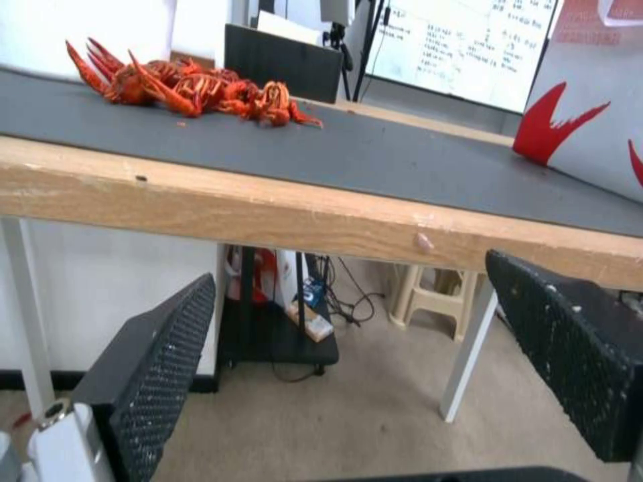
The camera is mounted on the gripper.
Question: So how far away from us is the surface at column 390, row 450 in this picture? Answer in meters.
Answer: 1.020 m

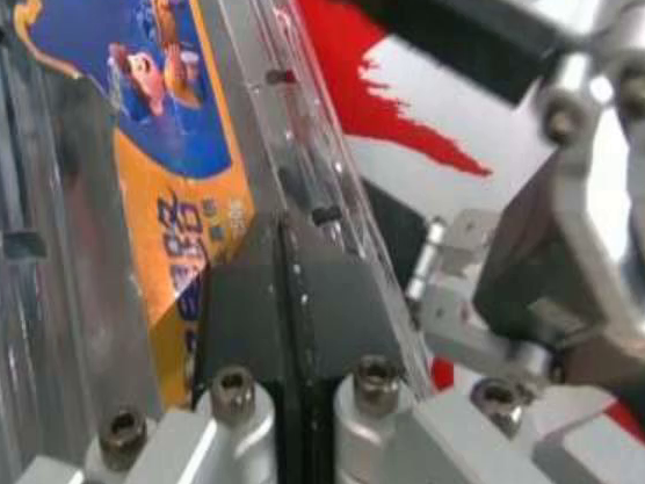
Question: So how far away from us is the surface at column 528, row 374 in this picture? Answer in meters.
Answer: 0.169 m

